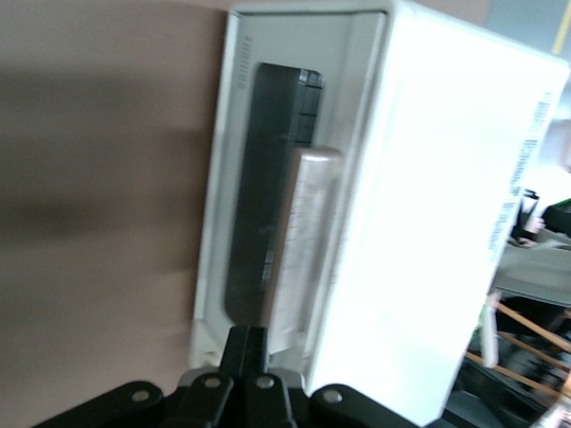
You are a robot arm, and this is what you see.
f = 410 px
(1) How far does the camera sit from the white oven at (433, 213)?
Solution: 280 millimeters
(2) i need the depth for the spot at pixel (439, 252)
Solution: 303 millimeters
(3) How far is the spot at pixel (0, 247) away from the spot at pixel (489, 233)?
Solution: 397 millimeters
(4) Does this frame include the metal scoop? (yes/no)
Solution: no
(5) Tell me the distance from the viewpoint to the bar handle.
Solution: 236 millimeters
